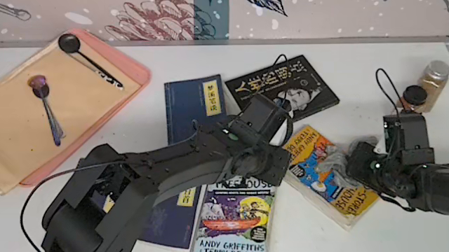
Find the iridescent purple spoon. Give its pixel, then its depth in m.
(38, 83), 1.146 m
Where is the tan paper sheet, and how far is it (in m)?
(3, 132), 1.068 m
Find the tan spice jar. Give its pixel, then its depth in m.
(433, 78), 1.032 m
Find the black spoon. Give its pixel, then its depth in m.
(69, 43), 1.220 m
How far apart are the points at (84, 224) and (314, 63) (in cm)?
76.7
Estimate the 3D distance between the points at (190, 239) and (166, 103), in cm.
32.1
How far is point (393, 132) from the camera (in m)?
0.795
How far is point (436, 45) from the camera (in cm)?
125.1
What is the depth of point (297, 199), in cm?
96.2
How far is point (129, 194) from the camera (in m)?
0.545
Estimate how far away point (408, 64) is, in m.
1.199
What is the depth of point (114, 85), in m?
1.139
